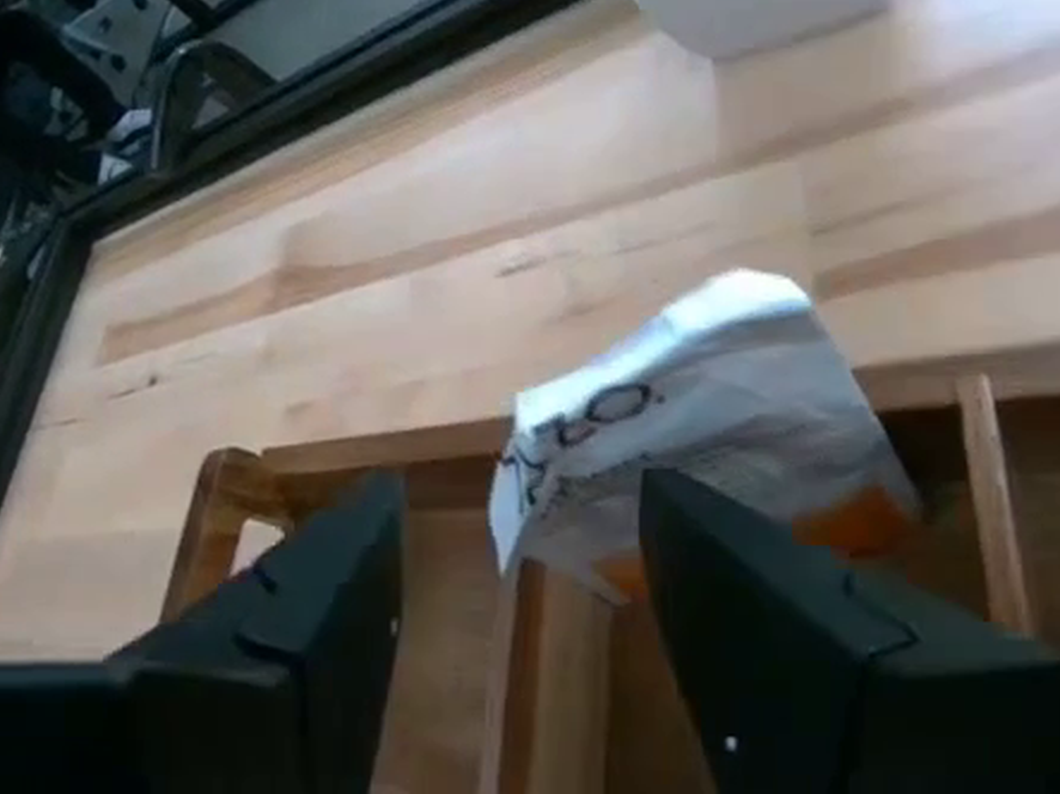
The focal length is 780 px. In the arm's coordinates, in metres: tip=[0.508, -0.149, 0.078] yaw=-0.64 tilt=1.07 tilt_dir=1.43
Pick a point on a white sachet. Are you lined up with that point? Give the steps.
White sachet: at (699, 450)
Going straight down, the gripper lands at: (547, 505)
Error right in the picture ≈ 0.021 m
Error up in the picture ≈ 0.006 m
Picture right, in the arm's axes = (cos(yaw), sin(yaw)) = (cos(-0.64), sin(-0.64)) = (0.802, -0.597)
Picture up, in the arm's axes = (-sin(yaw), cos(yaw)) = (0.597, 0.802)
Move = error right · picture right + error up · picture up = 0.021 · (0.802, -0.597) + 0.006 · (0.597, 0.802) = (0.020, -0.008) m
Goal = tip + move = (0.508, -0.149) + (0.020, -0.008) = (0.528, -0.157) m
Length of the move = √(0.020² + (-0.008)²) = 0.022 m
Lined up (within 0.02 m)? 0.022 ≥ 0.02, so no
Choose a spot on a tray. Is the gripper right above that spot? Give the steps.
Tray: at (238, 508)
Going straight down, the gripper lands at: (547, 505)
Error right in the picture ≈ -0.101 m
Error up in the picture ≈ 0.026 m
Picture right, in the arm's axes = (cos(yaw), sin(yaw)) = (cos(-0.64), sin(-0.64)) = (0.802, -0.597)
Picture up, in the arm's axes = (-sin(yaw), cos(yaw)) = (0.597, 0.802)
Move = error right · picture right + error up · picture up = -0.101 · (0.802, -0.597) + 0.026 · (0.597, 0.802) = (-0.065, 0.081) m
Goal = tip + move = (0.508, -0.149) + (-0.065, 0.081) = (0.443, -0.068) m
Length of the move = √((-0.065)² + 0.081²) = 0.104 m
Lined up (within 0.02 m)? 0.104 ≥ 0.02, so no
